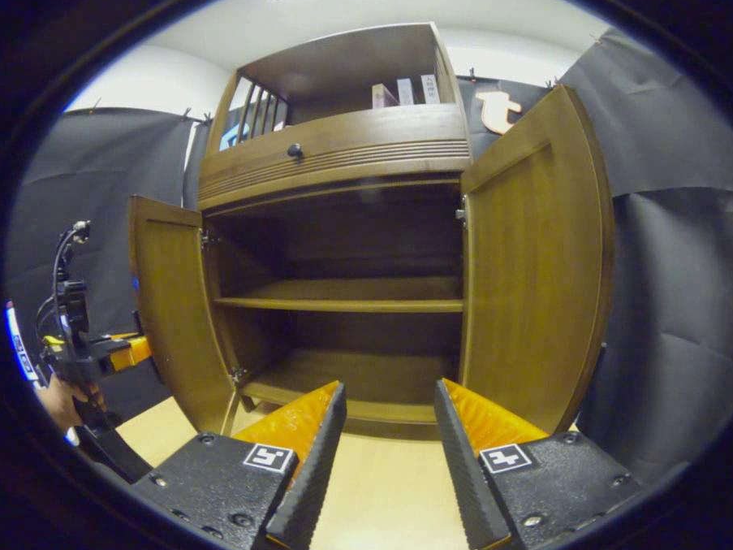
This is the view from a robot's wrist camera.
| the bare shelves near 347,297 distance from lens | 0.49 metres |
| depth reading for the surface at 395,123 | 0.35 metres |
| the brown wooden shoe cabinet near 339,155 camera distance | 0.37 metres |
| spatial distance the brown wooden shoe cabinet near 339,155 to the surface at 227,400 | 0.65 metres |
| nearer to lens (the small knob near 293,151 / the surface at 227,400) | the small knob near 293,151 |
